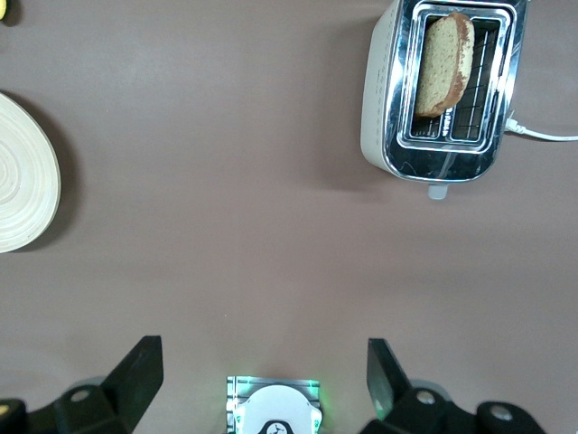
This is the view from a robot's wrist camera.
When you look at this photo, can you tell me which of the two, the spot at pixel <298, 298> or the spot at pixel <384, 420>, is positioned farther away from the camera that took it?
=> the spot at pixel <298, 298>
